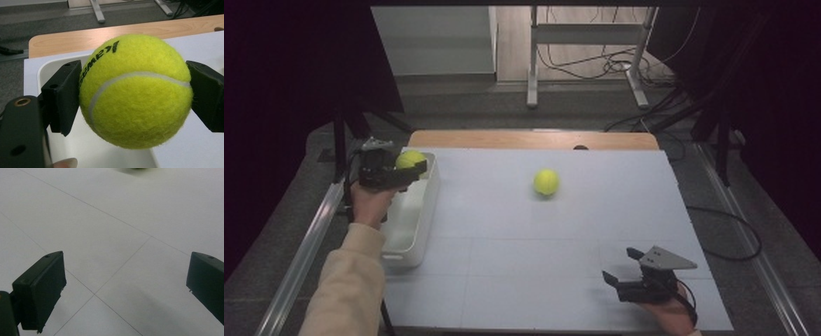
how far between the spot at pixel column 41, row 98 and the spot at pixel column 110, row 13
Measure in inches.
70.1
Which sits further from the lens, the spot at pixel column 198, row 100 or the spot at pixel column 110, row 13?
spot at pixel column 110, row 13
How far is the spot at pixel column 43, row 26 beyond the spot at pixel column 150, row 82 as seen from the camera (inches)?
55.1
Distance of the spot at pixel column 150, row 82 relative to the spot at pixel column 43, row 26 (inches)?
64.5
